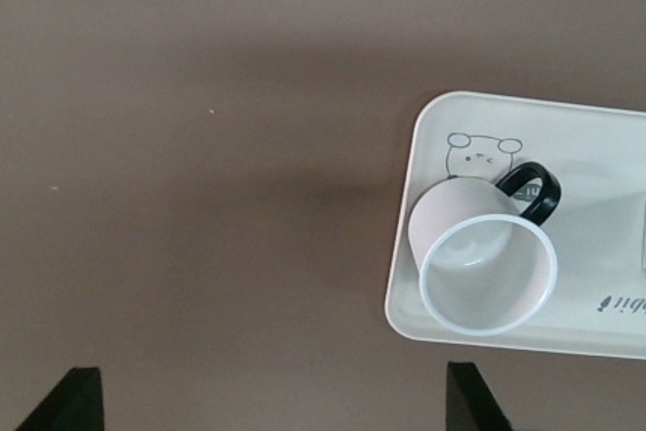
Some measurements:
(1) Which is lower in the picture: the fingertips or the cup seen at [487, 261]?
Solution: The fingertips are lower in the picture.
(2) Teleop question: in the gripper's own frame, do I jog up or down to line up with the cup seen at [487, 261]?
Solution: Go down.
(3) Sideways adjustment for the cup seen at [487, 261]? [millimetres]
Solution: It's 154 millimetres right.
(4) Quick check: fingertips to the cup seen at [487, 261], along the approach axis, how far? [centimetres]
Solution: Around 32.0 centimetres forward.
